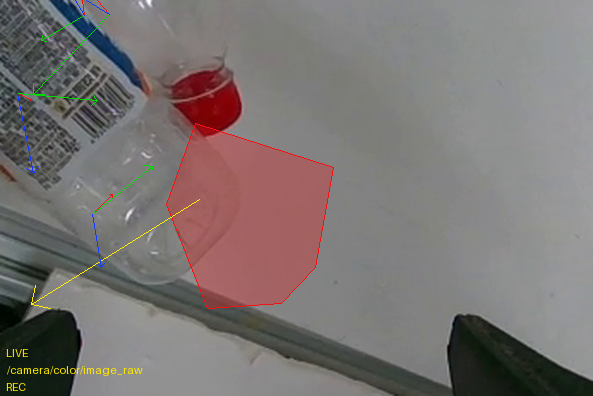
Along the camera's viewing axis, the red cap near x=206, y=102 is 11.3 inches out.
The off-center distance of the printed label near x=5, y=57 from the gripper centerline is 3.4 inches left.
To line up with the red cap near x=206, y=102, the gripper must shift left.
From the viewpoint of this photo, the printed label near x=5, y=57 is 8.6 inches away.
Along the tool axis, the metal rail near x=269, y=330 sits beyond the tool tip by 5.7 inches.
